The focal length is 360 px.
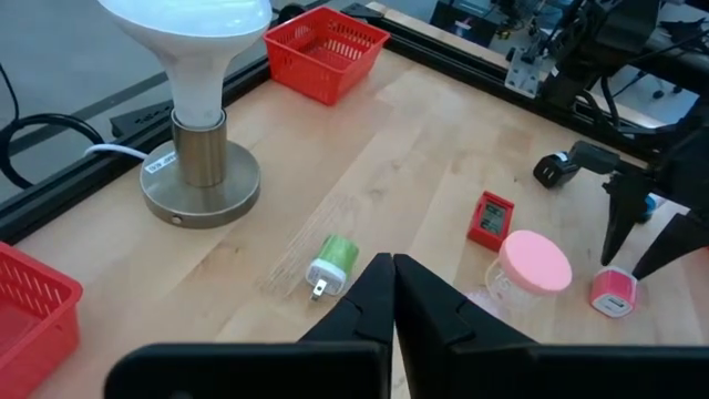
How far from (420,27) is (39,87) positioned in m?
1.79

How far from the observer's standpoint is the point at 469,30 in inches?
113.08

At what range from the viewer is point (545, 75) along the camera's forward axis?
2.010ft

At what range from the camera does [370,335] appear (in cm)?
6.1

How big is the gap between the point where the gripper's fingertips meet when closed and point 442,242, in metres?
0.24

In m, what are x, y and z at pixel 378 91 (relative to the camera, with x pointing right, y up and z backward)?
(0.029, 0.157, -0.501)

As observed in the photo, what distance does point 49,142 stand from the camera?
4.499 ft

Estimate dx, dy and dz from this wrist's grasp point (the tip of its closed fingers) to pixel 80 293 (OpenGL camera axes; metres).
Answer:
(-0.156, -0.028, -0.077)

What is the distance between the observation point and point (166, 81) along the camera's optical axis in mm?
1803

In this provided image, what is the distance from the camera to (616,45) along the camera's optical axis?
0.46 m

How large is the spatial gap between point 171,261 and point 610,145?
0.61 metres

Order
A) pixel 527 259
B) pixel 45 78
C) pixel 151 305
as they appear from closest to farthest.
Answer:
1. pixel 527 259
2. pixel 151 305
3. pixel 45 78

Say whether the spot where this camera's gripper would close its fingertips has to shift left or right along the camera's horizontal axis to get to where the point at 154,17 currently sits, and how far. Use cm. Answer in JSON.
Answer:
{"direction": "left", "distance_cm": 11.2}

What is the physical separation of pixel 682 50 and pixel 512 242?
84.6 cm

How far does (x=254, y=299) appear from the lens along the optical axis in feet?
0.87

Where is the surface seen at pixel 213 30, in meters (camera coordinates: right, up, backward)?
(-0.076, 0.091, -0.187)

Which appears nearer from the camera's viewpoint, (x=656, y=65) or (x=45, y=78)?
(x=656, y=65)

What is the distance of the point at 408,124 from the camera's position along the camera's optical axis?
18.21 inches

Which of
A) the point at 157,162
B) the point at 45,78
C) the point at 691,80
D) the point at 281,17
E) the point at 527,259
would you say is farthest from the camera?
the point at 45,78

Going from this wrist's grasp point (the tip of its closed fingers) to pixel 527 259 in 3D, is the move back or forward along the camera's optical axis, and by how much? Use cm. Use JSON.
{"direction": "forward", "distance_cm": 10.8}

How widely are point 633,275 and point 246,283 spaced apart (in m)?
0.35

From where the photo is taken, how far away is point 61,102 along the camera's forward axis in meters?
1.55

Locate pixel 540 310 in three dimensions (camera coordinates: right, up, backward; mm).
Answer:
(161, -95, -315)

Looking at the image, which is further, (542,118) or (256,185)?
(542,118)

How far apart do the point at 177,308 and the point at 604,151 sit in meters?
0.37

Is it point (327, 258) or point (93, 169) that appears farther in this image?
point (93, 169)

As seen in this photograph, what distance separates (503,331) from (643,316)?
0.38m
